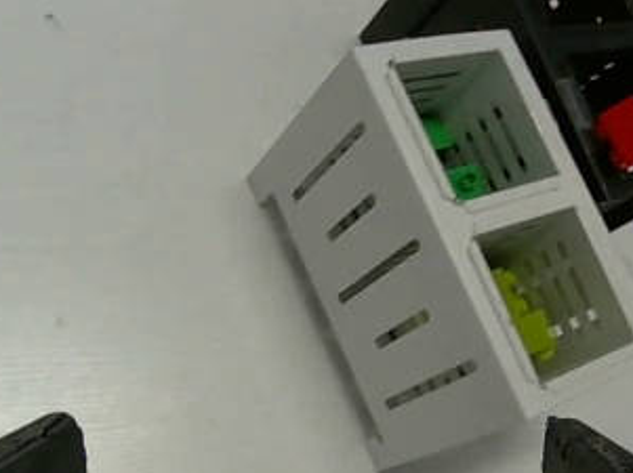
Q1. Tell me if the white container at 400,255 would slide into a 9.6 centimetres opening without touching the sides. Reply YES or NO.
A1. NO

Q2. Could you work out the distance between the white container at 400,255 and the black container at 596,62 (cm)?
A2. 19.1 centimetres

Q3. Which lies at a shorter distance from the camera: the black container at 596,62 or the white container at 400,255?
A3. the white container

